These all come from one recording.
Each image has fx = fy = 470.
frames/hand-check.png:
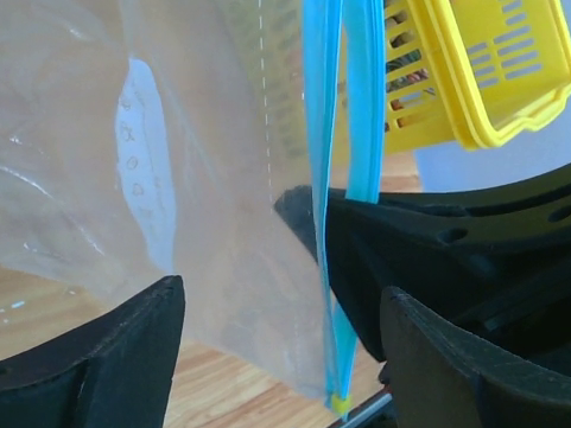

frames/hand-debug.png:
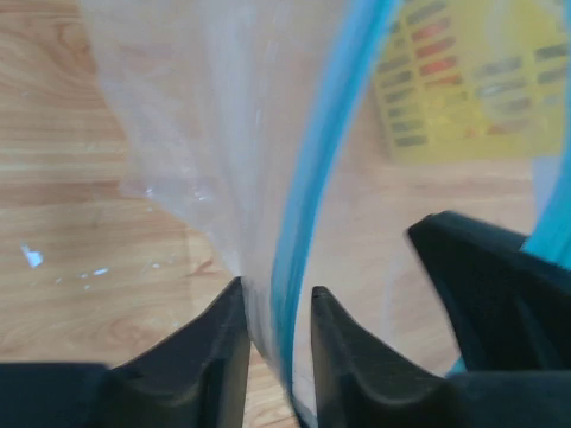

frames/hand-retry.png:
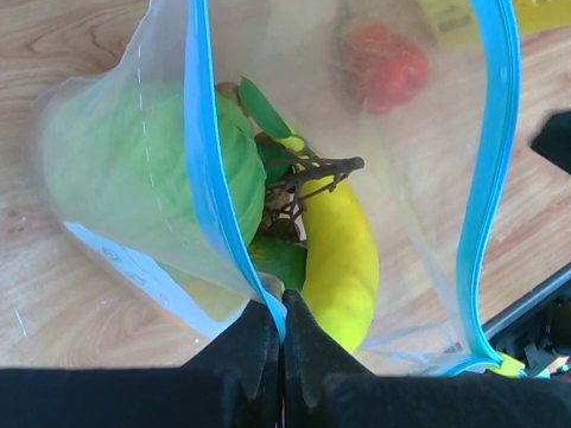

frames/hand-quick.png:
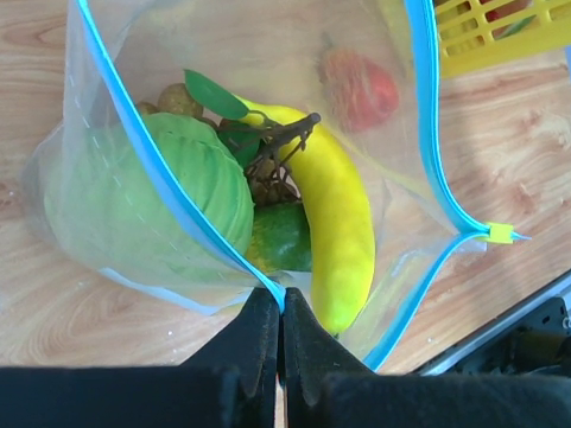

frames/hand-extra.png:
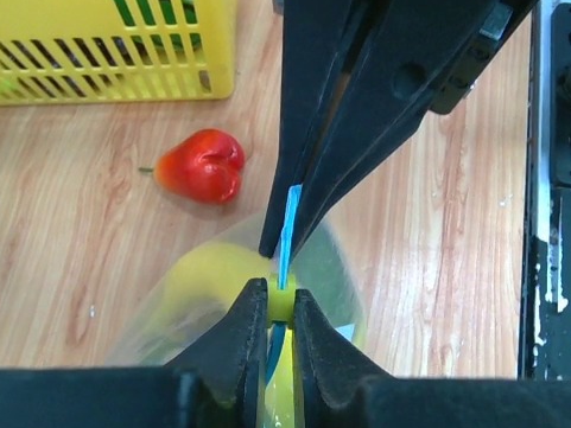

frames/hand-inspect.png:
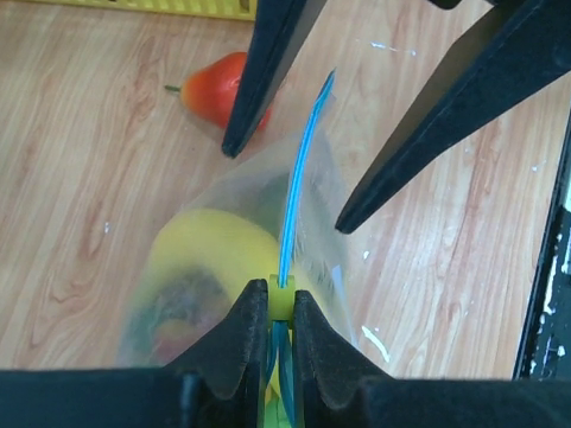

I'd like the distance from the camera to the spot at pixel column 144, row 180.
399 mm
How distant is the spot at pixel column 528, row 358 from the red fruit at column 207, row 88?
334 mm
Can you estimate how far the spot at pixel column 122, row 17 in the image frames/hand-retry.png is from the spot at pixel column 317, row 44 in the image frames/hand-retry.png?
151 mm
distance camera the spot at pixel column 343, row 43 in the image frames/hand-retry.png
399 mm
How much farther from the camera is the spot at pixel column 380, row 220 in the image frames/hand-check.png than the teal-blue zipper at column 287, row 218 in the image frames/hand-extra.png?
25 mm
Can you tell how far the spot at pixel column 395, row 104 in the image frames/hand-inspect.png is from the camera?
414 mm
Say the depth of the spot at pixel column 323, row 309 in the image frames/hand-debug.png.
119 mm
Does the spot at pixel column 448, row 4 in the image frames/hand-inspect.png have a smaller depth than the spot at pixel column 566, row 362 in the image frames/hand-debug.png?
no
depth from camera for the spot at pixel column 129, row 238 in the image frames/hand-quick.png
195 mm
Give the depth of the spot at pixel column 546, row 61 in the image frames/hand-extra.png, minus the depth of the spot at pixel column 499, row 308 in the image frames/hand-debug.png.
326 mm
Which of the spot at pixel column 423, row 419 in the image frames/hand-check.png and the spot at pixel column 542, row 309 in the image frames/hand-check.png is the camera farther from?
the spot at pixel column 542, row 309 in the image frames/hand-check.png
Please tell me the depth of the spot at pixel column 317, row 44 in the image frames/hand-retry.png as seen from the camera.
386 mm
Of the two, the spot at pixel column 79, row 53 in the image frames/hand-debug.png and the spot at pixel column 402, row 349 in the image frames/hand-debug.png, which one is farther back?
the spot at pixel column 402, row 349 in the image frames/hand-debug.png
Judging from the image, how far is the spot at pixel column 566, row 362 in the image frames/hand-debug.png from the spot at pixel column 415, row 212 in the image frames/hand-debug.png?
387 mm
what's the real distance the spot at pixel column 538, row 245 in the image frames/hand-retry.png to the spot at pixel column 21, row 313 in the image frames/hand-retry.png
511 mm
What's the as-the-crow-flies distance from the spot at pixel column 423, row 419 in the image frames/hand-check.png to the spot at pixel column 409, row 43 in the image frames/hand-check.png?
308 mm
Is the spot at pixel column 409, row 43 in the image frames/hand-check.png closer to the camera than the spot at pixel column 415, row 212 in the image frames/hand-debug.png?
yes
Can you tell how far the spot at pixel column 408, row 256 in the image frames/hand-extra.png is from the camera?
397 mm
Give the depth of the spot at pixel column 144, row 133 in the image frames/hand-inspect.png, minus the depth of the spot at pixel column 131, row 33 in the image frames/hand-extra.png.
64 mm
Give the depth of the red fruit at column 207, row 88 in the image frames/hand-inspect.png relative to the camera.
368 mm
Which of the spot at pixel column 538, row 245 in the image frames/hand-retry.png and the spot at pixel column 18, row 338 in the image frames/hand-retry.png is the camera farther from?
the spot at pixel column 538, row 245 in the image frames/hand-retry.png
